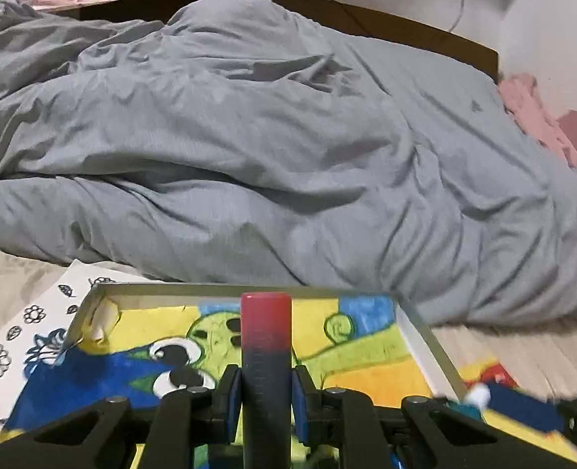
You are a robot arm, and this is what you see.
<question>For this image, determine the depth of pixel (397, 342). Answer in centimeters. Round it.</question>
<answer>Its depth is about 39 centimeters.</answer>
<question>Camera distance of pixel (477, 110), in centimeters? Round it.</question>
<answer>About 63 centimeters from the camera.</answer>
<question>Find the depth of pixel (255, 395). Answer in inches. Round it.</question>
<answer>Roughly 5 inches from the viewpoint.</answer>
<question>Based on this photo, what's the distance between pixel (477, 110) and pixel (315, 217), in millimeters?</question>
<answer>They're about 438 millimeters apart.</answer>
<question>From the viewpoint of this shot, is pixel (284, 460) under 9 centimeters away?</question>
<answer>no</answer>
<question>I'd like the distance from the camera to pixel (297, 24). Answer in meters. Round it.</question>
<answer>Close to 0.63 meters.</answer>
